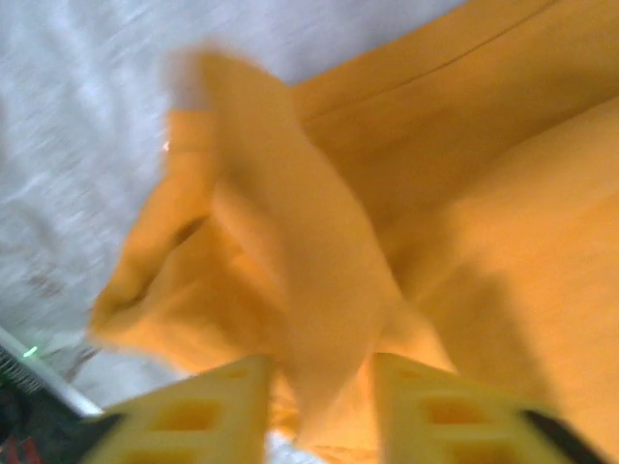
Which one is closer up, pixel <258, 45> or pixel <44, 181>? pixel <258, 45>
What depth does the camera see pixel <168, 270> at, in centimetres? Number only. 16.9
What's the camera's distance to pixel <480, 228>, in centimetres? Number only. 15.1
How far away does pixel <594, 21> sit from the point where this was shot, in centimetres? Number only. 13.2
